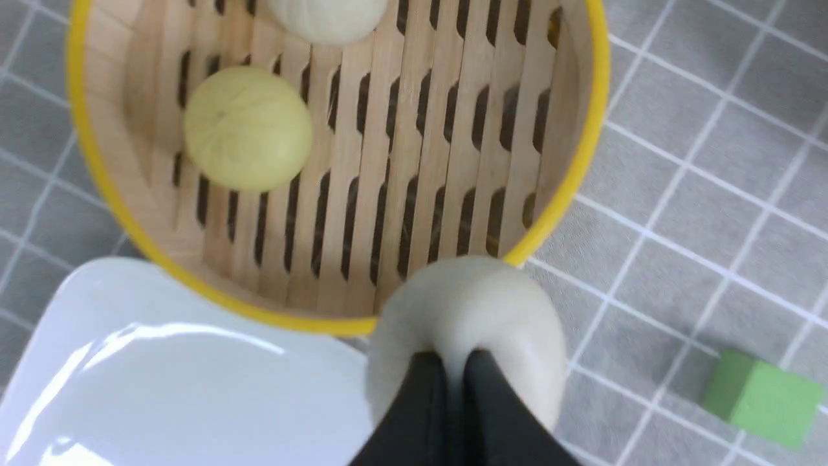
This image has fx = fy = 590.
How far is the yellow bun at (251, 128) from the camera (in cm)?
24.4
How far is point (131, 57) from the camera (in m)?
0.253
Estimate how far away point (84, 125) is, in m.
0.239
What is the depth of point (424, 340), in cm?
11.5
